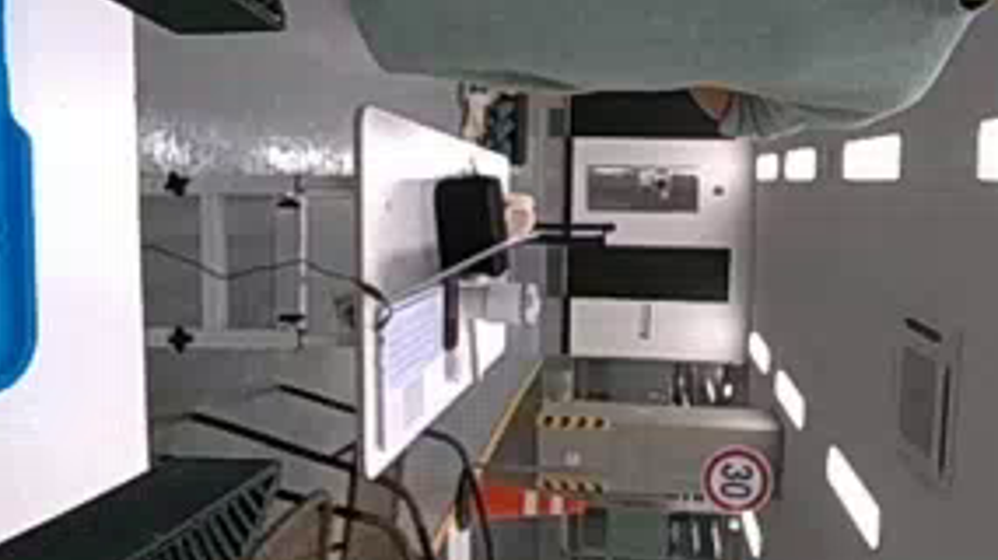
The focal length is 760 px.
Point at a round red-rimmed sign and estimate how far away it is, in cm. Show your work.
Location: (737, 467)
Edges: (705, 479), (772, 479)
Apparent span = 772 - 705 = 67 px
True span ≈ 43.8 cm
Distance from the camera = focal length × true span / apparent span = 760 × 43.8 / 67 = 496.8 cm
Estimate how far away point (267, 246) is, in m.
2.282
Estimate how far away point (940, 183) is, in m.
4.089
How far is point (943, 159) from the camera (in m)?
4.070
